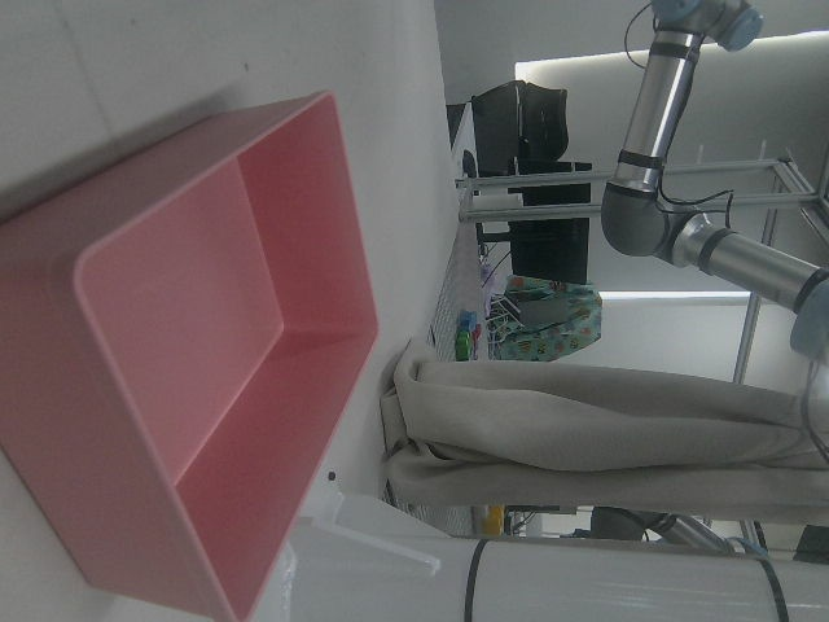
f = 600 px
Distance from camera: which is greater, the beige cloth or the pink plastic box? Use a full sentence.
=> Of the pair the beige cloth and the pink plastic box, the one farther out is the beige cloth.
